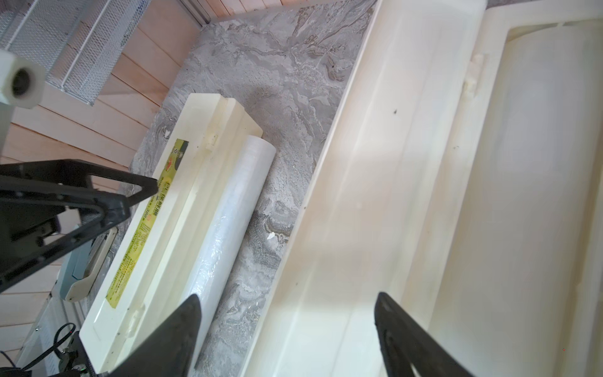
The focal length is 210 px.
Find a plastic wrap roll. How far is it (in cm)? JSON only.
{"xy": [223, 240], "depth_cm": 26.8}
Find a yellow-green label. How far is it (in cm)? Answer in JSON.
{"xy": [168, 173], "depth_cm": 28.7}
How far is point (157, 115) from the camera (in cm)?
56.3
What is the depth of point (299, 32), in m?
0.384
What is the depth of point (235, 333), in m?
0.270
